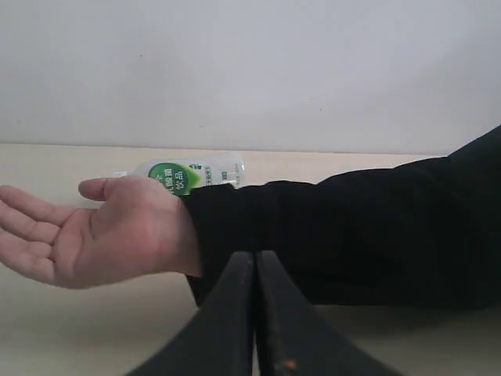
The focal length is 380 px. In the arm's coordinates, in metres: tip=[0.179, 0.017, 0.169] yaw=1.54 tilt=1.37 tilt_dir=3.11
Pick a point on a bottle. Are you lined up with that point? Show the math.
Bottle: pixel (182, 175)
Going straight down, the gripper lands: below the image
Gap right in the image: about -0.083 m
Gap up in the image: about 0.343 m
Image right, in the arm's axes = (cos(yaw), sin(yaw)) = (cos(1.54), sin(1.54)) = (0.031, 1.000)
Image up, in the arm's axes = (-sin(yaw), cos(yaw)) = (-1.000, 0.031)
Move = gap right * image right + gap up * image up = -0.083 * (0.031, 1.000) + 0.343 * (-1.000, 0.031) = (-0.346, -0.072) m
New position = tip + move = (0.179, 0.017) + (-0.346, -0.072) = (-0.167, -0.055) m
Length of the move = sqrt((-0.346)^2 + (-0.072)^2) = 0.353 m
Lined up (within 0.02 m)? 0.353 >= 0.02, so no
